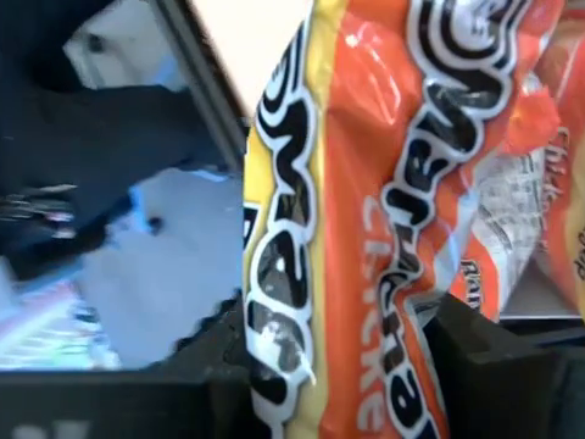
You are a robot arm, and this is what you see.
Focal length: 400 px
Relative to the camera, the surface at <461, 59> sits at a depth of 6.9 centimeters.
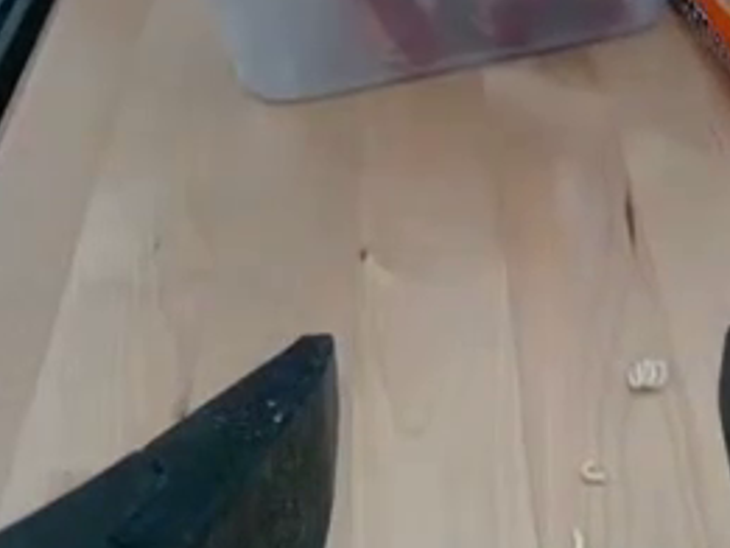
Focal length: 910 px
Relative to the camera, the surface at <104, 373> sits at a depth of 27.6 centimeters.
